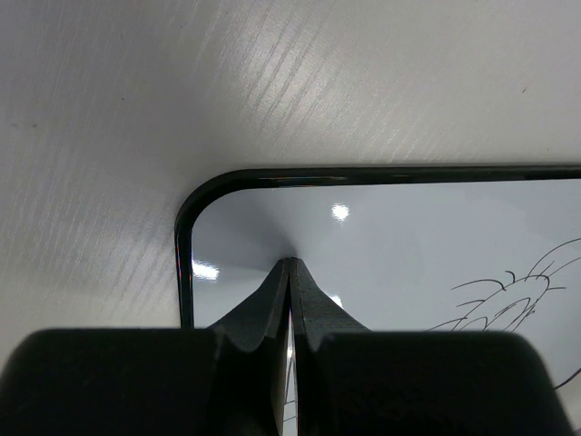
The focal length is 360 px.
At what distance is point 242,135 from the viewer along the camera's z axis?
0.114 m

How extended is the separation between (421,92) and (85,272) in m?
0.134

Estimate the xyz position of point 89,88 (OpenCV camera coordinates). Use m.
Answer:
(-0.054, -0.036, 0.094)

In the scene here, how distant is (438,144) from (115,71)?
114 mm

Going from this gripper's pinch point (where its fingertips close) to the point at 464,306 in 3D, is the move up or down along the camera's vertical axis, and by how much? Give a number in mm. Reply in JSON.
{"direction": "down", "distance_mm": 34}

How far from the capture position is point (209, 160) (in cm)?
11.5

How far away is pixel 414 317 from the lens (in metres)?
0.210

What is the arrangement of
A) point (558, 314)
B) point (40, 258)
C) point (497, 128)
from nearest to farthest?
point (40, 258) < point (497, 128) < point (558, 314)

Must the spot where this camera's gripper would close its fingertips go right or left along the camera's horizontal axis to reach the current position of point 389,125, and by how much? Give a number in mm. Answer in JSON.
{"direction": "right", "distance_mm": 36}

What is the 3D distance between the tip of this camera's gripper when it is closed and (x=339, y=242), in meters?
0.024

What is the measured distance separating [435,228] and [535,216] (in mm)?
62

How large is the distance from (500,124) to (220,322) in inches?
5.17

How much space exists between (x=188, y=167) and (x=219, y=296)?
59 millimetres

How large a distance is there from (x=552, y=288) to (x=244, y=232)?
22.6 centimetres

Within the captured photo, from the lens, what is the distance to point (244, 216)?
0.415 feet

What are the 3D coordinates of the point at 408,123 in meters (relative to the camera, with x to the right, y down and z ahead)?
(0.042, -0.036, 0.129)

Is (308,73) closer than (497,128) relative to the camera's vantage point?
Yes

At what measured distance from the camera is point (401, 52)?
111mm

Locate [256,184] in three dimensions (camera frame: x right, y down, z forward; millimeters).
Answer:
(-12, -13, 119)

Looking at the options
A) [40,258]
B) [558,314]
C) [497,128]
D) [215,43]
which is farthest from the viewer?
[558,314]

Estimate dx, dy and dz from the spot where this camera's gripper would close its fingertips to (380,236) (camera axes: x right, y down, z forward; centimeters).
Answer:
(4.1, -1.1, 0.9)

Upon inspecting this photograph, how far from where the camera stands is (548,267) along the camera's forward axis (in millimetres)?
220

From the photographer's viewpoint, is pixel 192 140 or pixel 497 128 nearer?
pixel 192 140

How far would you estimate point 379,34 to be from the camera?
10.6 centimetres

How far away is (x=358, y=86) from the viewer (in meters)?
0.115

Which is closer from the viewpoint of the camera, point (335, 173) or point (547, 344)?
point (335, 173)

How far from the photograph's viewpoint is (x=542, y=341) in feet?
0.983
